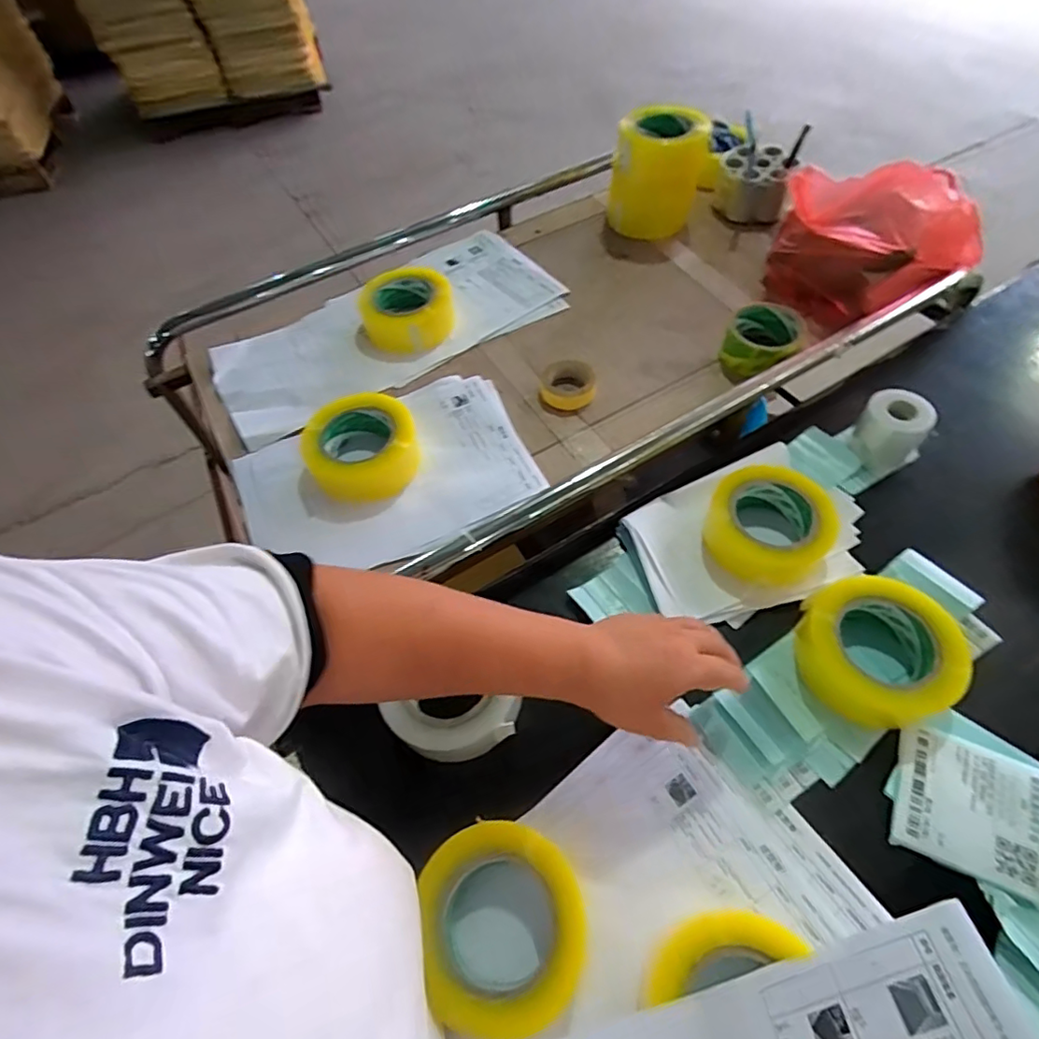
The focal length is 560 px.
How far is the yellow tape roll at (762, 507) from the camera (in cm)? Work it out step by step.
Opposite edges: (703, 525), (840, 525)
True span ≈ 14.7 cm
Span in the image = 840 - 703 = 137 px
Distance from the camera = focal length · true span / span in the image = 560 · 14.7 / 137 = 60.1 cm
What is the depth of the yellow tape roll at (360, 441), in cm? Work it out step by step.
Opposite edges: (299, 447), (420, 447)
True span ≈ 14.0 cm
Span in the image = 420 - 299 = 121 px
Distance from the camera = focal length · true span / span in the image = 560 · 14.0 / 121 = 64.8 cm
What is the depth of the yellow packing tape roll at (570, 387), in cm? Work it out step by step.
Opposite edges: (539, 387), (595, 387)
True span ≈ 7.2 cm
Span in the image = 595 - 539 = 56 px
Distance from the camera = focal length · true span / span in the image = 560 · 7.2 / 56 = 72.0 cm
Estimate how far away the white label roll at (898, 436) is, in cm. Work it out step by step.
Opposite edges: (916, 393), (865, 468)
True span ≈ 10.7 cm
Span in the image = √((916 - 865)² + (468 - 393)²) = 91 px
Distance from the camera = focal length · true span / span in the image = 560 · 10.7 / 91 = 65.8 cm
